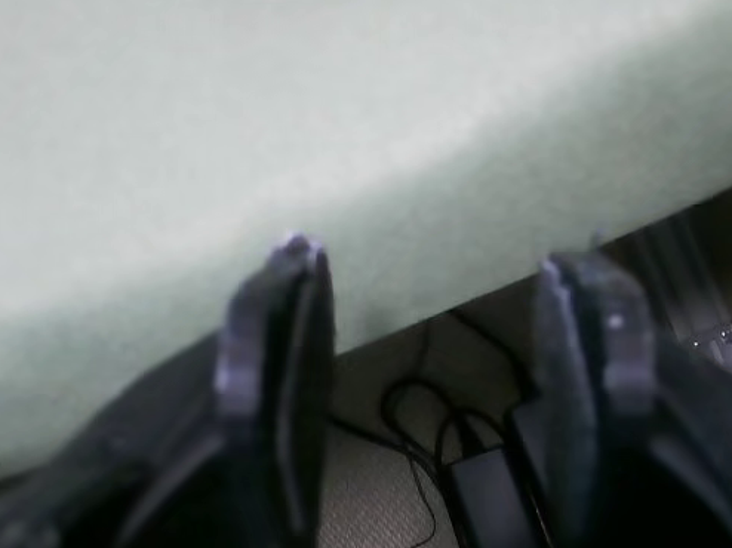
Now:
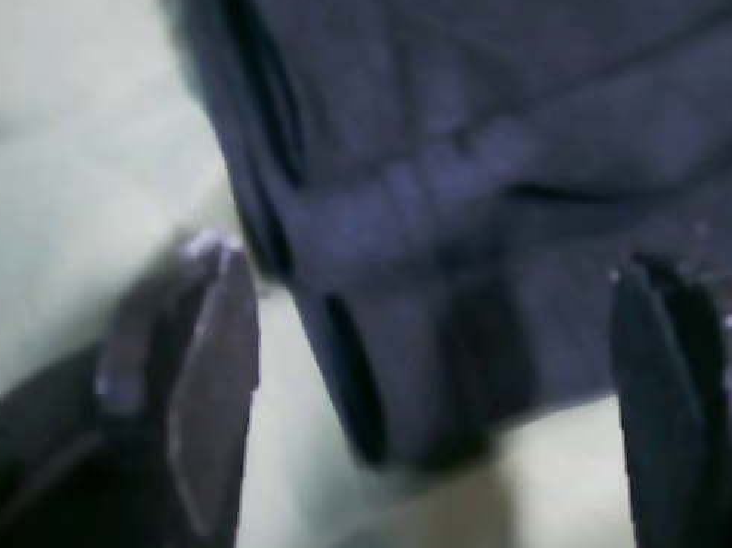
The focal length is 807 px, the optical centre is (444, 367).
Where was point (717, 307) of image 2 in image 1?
on the gripper
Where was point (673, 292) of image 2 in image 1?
on the gripper
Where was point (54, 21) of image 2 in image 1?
out of view
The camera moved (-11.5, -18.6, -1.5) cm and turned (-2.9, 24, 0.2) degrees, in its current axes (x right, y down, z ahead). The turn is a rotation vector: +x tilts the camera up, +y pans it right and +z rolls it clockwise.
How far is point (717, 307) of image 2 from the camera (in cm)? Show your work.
Same point in image 1: it moves with the camera, so can't triangulate
Depth by eye ≈ 8.0 cm
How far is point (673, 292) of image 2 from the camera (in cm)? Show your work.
Same point in image 1: it moves with the camera, so can't triangulate
Depth by eye ≈ 8.7 cm
